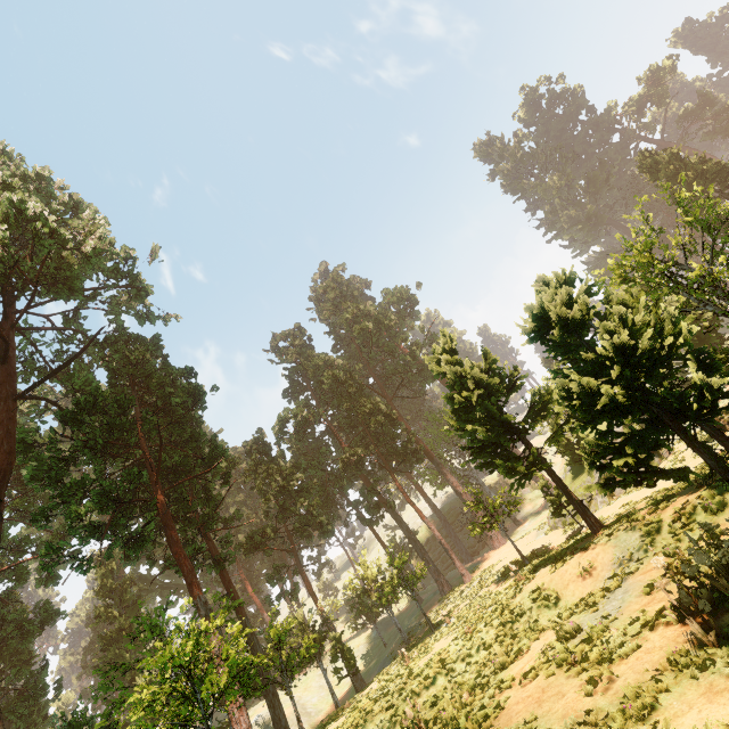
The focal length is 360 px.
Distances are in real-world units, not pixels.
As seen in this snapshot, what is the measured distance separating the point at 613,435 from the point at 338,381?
122 ft

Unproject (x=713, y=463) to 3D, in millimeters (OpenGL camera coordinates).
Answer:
(5788, -1633, -6043)

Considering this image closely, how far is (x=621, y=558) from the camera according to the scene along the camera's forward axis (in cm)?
1135

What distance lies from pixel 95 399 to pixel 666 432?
24.8 m

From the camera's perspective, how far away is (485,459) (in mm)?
18875

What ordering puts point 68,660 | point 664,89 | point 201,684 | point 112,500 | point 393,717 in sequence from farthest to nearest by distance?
point 68,660
point 664,89
point 112,500
point 201,684
point 393,717

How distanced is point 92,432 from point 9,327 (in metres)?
11.4

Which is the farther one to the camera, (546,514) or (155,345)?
(546,514)

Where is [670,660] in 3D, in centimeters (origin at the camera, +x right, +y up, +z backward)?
(495, -479, -590)

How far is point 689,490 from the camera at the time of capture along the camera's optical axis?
11898mm

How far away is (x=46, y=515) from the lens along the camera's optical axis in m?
20.7

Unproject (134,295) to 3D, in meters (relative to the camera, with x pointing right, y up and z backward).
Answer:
(-18.96, 5.69, -30.11)

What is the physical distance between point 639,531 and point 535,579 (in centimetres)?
473

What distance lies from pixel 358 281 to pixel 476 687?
6323cm

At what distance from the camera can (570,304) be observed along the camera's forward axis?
24.1 ft

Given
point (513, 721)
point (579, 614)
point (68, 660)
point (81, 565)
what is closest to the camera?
point (513, 721)

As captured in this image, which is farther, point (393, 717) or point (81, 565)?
point (81, 565)

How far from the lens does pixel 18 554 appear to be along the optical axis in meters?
33.0

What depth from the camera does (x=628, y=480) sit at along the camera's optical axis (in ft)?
19.7

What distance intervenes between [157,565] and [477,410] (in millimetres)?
60503

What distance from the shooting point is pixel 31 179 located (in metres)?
30.8

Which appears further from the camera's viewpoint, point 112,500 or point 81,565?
point 112,500

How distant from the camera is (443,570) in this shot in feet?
168
